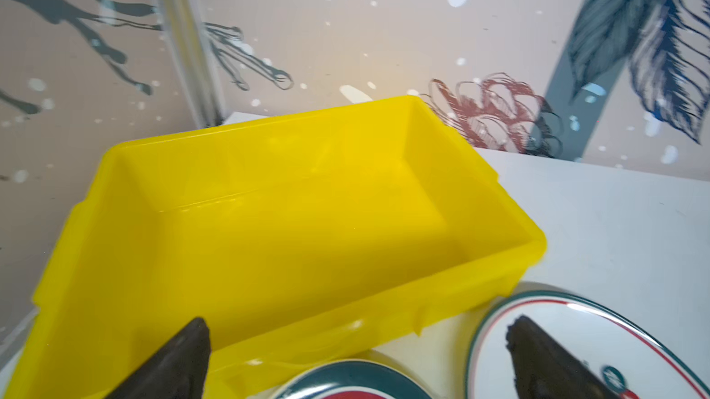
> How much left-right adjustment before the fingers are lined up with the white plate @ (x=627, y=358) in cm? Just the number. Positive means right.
+24.4
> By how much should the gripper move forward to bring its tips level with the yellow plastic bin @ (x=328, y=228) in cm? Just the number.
22.2
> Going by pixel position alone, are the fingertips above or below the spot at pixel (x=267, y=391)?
above
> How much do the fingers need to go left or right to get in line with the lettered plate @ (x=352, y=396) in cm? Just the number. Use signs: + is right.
-0.5
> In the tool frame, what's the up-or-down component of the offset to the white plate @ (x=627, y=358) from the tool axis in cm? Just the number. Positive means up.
-18.9
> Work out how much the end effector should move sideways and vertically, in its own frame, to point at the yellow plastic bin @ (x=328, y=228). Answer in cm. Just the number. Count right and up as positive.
(-3.5, -14.2)
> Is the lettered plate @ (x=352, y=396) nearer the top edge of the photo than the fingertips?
no
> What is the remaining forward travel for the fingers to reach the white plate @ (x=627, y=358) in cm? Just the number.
10.7
